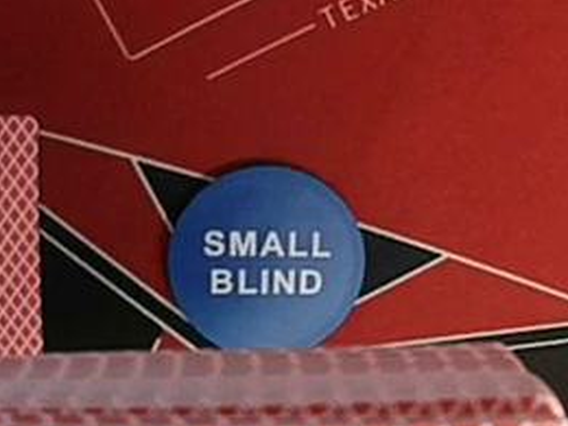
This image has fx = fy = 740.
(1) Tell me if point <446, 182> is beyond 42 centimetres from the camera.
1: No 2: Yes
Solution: 1
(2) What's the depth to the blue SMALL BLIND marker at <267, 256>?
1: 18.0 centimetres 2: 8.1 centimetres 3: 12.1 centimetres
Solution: 1
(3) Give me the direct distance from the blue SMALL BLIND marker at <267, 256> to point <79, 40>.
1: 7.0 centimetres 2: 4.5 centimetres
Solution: 1
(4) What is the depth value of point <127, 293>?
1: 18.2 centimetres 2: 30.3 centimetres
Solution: 1
